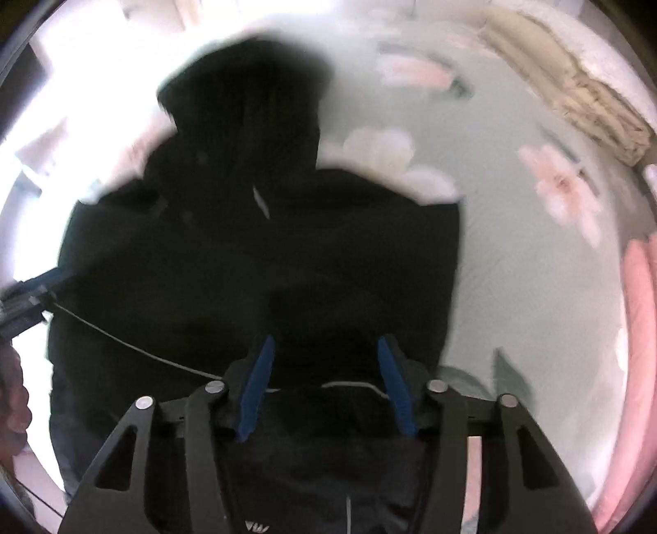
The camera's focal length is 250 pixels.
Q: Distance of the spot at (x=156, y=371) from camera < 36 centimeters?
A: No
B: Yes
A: B
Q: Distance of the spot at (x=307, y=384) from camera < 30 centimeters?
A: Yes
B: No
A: A
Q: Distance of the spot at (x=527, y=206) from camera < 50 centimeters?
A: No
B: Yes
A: B
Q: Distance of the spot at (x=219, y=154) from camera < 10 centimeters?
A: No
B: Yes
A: A
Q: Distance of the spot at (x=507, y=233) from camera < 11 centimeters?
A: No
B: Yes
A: A
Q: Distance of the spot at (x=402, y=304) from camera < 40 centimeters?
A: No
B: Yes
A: B
